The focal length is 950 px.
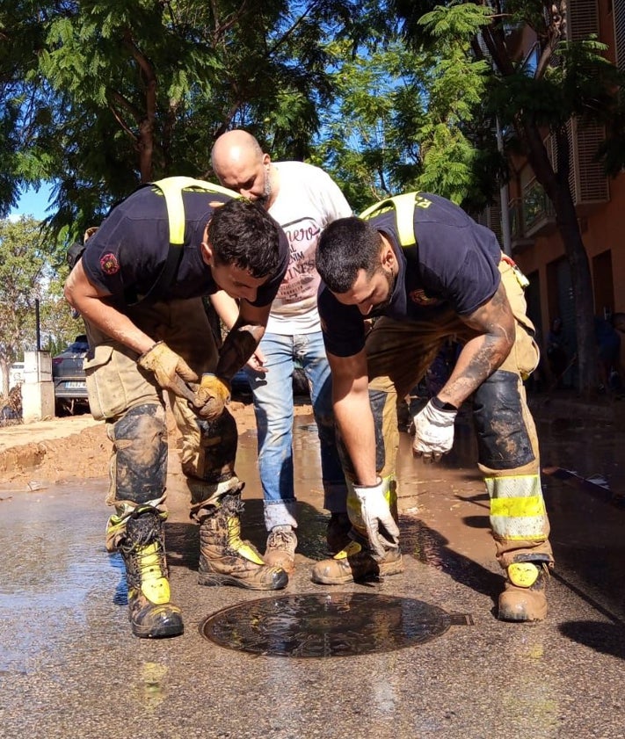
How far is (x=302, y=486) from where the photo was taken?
7168 millimetres

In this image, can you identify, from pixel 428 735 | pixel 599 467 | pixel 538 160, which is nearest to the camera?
pixel 428 735

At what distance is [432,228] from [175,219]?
0.96 m

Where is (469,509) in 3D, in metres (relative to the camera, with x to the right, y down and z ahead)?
(0.96, 0.85, 5.78)

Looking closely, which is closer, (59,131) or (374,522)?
(374,522)

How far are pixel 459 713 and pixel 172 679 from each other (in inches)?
34.8

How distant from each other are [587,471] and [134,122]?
962cm

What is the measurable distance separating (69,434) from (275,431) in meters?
8.46

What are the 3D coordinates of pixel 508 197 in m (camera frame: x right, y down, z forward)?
(5.83, -5.13, 28.27)

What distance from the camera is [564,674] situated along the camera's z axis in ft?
9.12

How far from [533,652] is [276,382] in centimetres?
203

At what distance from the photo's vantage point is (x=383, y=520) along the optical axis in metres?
3.87

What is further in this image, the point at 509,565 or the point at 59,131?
the point at 59,131

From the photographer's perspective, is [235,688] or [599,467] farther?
[599,467]

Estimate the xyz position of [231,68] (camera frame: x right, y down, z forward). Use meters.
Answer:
(-1.33, -4.95, 15.64)

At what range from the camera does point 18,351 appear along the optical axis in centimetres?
4712

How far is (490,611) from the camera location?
3.52m

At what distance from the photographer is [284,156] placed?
55.6 ft

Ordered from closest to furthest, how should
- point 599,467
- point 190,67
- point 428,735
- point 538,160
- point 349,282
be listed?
point 428,735, point 349,282, point 599,467, point 190,67, point 538,160

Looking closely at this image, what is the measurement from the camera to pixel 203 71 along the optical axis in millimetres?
12797

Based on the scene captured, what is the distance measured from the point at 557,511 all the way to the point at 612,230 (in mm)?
16071

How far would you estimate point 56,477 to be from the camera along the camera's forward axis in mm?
8266

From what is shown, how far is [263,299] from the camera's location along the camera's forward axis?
3861mm
